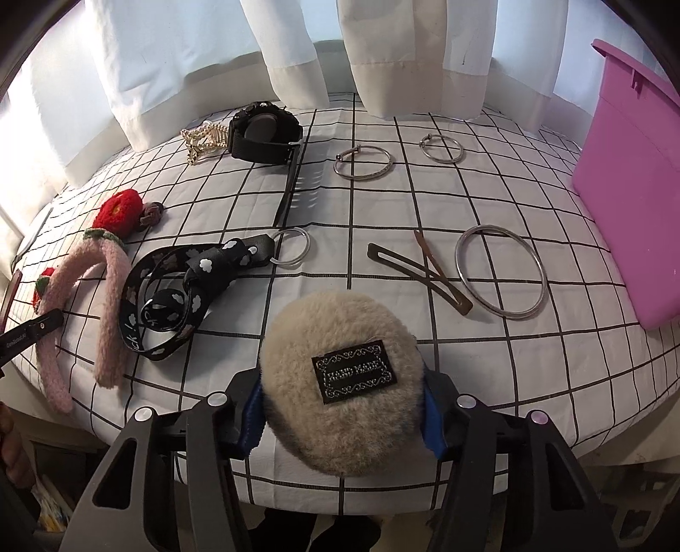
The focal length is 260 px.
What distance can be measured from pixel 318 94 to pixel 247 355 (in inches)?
11.92

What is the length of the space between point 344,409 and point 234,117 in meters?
0.23

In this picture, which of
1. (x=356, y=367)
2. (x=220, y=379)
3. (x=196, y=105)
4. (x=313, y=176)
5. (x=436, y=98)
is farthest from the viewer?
(x=196, y=105)

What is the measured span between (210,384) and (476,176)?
0.26 meters

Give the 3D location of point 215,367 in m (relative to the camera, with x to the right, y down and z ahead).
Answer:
(-0.073, 0.044, 0.133)

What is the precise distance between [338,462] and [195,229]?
19.6 centimetres

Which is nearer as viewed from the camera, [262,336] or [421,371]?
[421,371]

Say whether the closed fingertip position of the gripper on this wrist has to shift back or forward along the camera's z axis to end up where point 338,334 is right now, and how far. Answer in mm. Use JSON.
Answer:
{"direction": "back", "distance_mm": 39}

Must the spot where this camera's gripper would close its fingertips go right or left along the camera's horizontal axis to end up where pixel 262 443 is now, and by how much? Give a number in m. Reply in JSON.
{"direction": "left", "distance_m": 0.041}

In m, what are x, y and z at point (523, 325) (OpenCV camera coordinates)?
(0.114, 0.022, 0.135)

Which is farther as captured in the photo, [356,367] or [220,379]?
[220,379]

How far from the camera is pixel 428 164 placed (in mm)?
209

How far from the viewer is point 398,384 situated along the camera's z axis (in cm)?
8.3

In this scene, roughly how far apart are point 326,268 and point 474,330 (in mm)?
97

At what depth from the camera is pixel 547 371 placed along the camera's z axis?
0.12 meters

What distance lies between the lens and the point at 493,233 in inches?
6.66

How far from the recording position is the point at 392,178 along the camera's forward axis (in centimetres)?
20.0

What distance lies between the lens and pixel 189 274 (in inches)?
5.34

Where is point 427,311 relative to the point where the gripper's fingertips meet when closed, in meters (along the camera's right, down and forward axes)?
(0.048, -0.025, 0.015)

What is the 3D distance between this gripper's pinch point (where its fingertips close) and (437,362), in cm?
5.0

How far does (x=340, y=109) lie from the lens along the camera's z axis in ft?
0.89

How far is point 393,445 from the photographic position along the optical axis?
7.5cm

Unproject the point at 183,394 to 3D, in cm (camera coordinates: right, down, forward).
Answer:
(-9.4, 6.1, 12.5)

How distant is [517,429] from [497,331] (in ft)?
0.27

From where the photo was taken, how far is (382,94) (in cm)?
23.0

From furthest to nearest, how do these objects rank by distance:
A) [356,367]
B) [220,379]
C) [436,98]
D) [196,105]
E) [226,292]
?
[196,105], [436,98], [226,292], [220,379], [356,367]
